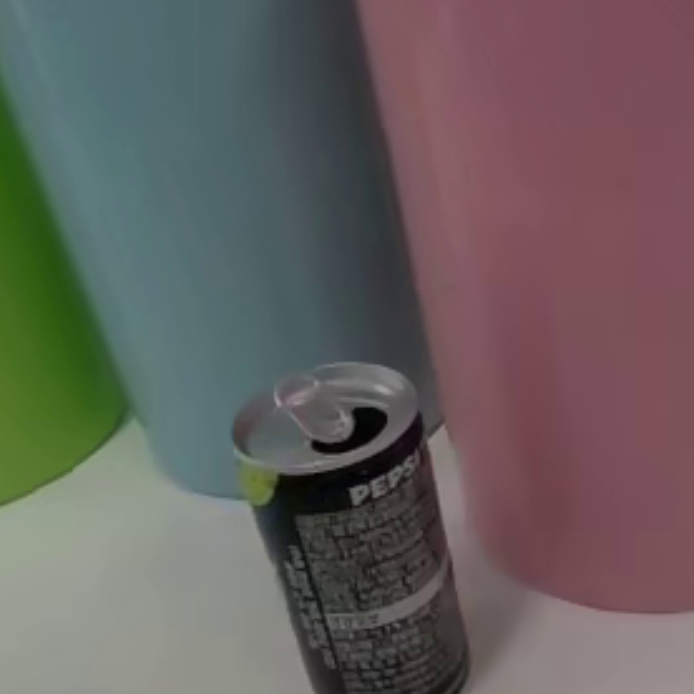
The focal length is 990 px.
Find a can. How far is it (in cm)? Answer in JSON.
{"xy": [345, 491], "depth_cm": 25.4}
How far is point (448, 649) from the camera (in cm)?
30.2
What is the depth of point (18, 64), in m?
0.34
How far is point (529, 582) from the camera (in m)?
0.35
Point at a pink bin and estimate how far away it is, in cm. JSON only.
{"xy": [647, 144], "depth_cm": 24.3}
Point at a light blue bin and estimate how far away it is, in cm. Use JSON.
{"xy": [207, 129], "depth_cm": 34.0}
